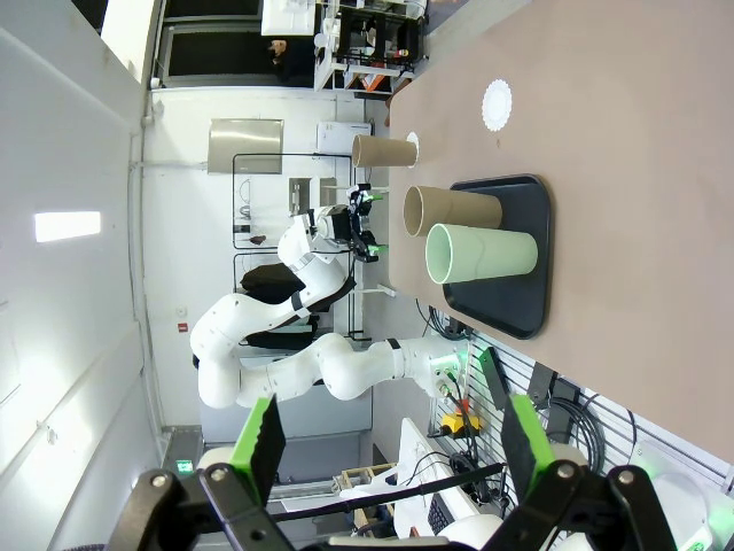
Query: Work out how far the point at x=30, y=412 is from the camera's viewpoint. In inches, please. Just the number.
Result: 70.1
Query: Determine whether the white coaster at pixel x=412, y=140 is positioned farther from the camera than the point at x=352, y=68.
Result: No.
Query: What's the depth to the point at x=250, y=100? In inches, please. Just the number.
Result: 160.0
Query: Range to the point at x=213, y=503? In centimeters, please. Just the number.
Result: 7.7
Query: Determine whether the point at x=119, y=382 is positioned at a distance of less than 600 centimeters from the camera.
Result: Yes.
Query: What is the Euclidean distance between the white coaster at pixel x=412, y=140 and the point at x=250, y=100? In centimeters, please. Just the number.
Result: 368.5
